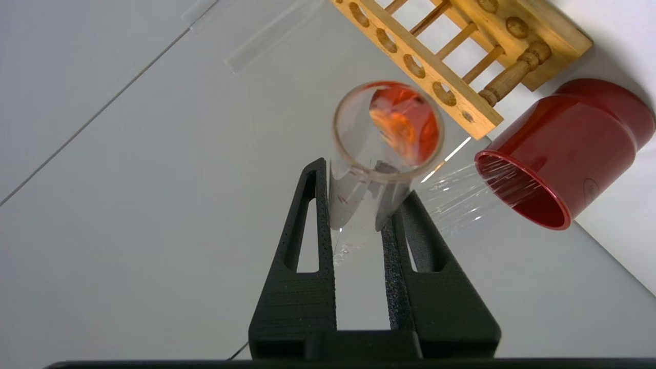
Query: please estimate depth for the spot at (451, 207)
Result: 432 mm
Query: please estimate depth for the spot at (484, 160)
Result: 275 mm
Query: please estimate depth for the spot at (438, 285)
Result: 78 mm
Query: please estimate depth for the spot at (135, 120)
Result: 483 mm
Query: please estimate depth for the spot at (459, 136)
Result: 442 mm
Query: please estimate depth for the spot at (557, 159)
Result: 220 mm
